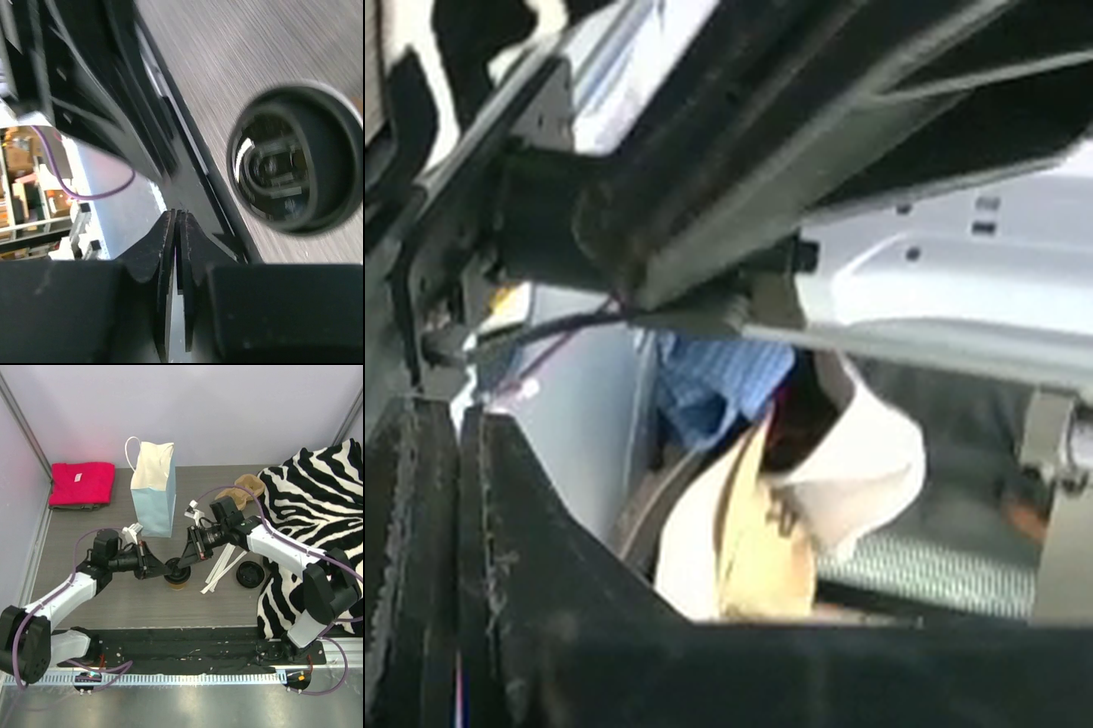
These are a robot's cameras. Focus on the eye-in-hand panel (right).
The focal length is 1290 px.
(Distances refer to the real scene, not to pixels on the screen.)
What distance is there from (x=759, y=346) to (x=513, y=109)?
42.3cm

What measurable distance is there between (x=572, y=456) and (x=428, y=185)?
1.035ft

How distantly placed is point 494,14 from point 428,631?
42.1cm

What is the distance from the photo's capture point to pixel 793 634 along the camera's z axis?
0.120 feet

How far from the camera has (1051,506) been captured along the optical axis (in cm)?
126.1

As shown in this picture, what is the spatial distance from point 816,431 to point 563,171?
558 millimetres

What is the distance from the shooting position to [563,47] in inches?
25.61

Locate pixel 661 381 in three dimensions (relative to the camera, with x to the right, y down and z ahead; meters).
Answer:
(-0.053, 0.013, 0.978)

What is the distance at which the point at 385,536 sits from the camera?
3.79 inches

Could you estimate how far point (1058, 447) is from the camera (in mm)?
1168

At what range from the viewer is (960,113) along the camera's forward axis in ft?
0.63

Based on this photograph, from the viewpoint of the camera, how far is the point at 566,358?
29.15 inches

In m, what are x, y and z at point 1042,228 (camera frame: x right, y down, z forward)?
(0.111, -0.051, 0.495)

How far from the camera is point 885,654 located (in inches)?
1.44

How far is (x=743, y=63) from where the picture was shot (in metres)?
0.16

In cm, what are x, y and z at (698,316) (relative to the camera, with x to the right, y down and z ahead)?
(-1.4, -2.0, 53.0)

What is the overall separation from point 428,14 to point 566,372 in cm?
32.6
